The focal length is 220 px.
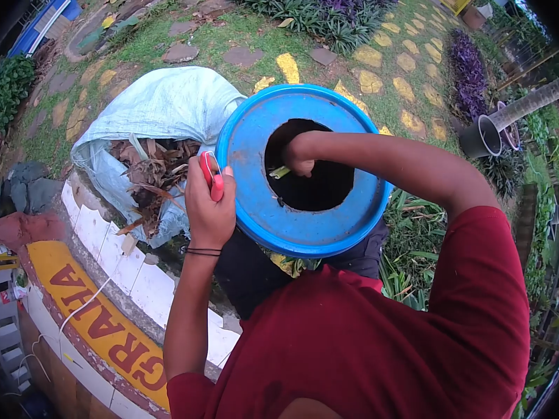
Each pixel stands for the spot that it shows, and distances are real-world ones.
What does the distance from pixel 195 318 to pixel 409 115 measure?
5.653ft

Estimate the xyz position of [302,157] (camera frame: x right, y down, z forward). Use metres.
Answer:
(0.037, -0.085, 0.340)

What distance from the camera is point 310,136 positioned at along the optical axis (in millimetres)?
320

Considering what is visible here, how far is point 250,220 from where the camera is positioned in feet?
1.011

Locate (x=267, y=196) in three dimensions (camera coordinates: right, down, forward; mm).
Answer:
(-18, -19, 328)

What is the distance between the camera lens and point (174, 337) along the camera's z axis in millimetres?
280

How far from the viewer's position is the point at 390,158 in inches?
9.18

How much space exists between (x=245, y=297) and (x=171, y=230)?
0.284m

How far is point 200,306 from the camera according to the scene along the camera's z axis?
300mm

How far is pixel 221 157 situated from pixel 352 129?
0.803 feet

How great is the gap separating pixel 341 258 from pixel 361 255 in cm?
5.9

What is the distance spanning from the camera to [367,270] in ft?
1.789

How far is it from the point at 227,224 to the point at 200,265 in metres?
0.075

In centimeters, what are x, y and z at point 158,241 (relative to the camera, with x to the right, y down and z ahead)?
(-37.1, 9.6, 58.1)

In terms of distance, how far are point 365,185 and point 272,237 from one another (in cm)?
18.8

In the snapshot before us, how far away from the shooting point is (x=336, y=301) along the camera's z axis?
319 mm

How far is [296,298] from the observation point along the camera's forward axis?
0.387 m

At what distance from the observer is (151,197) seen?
54.3cm
